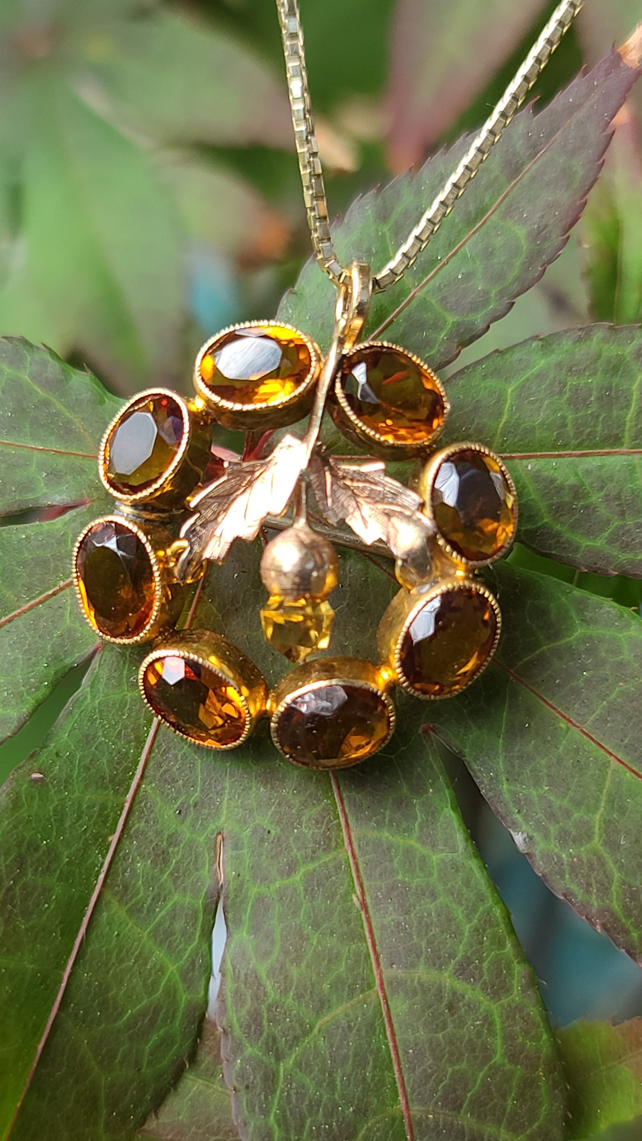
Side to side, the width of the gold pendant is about 24 mm.
